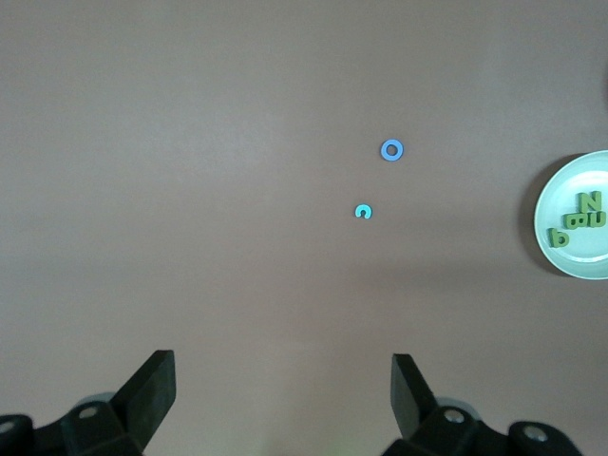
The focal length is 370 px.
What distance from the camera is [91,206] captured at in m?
0.621

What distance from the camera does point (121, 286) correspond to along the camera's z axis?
2.105ft

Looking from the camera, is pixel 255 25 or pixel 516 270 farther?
pixel 516 270

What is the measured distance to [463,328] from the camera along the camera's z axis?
62.0cm

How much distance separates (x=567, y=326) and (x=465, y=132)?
36.7 centimetres

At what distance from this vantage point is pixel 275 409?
66.4 cm

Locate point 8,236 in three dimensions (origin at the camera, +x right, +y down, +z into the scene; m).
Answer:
(-0.522, 0.007, 0.638)

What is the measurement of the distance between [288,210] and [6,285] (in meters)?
0.527

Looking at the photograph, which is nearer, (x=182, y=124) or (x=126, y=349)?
(x=182, y=124)

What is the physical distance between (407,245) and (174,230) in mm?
389

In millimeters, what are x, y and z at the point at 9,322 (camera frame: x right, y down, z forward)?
(-541, 165, 665)

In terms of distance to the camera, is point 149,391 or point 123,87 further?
point 123,87

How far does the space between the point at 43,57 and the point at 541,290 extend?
894 mm

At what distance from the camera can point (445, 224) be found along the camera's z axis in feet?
1.950

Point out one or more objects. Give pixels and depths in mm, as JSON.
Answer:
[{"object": "green letters", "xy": [581, 217], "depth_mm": 567}, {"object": "green plate", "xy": [570, 259], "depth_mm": 581}]

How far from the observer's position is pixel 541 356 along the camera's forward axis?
2.036 feet

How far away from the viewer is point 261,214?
0.607 metres

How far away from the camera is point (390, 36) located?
55.3 centimetres
